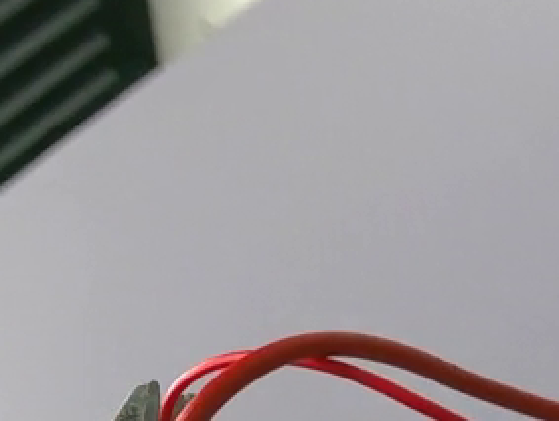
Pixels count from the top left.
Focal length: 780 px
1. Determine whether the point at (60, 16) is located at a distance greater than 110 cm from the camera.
yes
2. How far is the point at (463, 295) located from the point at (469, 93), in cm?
24.7 cm
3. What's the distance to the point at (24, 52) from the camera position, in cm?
204.5 cm
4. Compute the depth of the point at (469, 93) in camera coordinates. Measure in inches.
36.3 in
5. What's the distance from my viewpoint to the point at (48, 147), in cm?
235.5 cm
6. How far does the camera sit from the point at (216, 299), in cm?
78.2 cm
